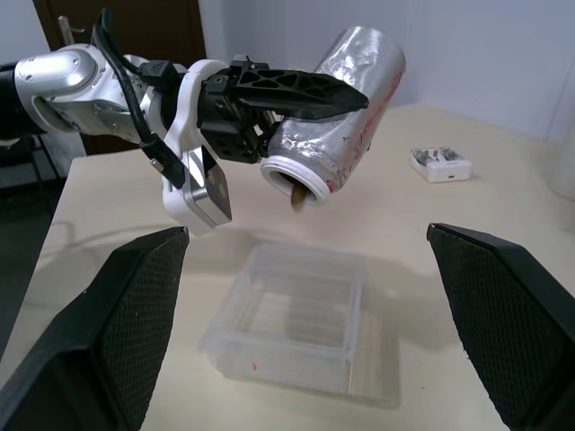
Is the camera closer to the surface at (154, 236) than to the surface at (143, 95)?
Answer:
Yes.
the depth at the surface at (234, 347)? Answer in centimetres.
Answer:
25.1 centimeters.
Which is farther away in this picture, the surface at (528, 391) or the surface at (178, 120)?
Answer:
The surface at (178, 120).
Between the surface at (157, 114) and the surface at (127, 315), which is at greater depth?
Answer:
The surface at (157, 114).
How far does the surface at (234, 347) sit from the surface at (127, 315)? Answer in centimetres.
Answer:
20.2 centimeters.
